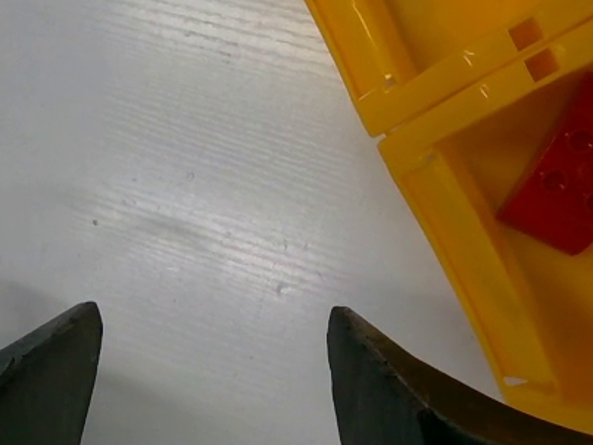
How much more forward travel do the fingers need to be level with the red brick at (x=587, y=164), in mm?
70 mm
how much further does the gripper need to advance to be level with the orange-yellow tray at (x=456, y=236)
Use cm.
5.4 cm
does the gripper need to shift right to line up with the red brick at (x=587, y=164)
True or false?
True
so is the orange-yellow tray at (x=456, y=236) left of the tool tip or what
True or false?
False
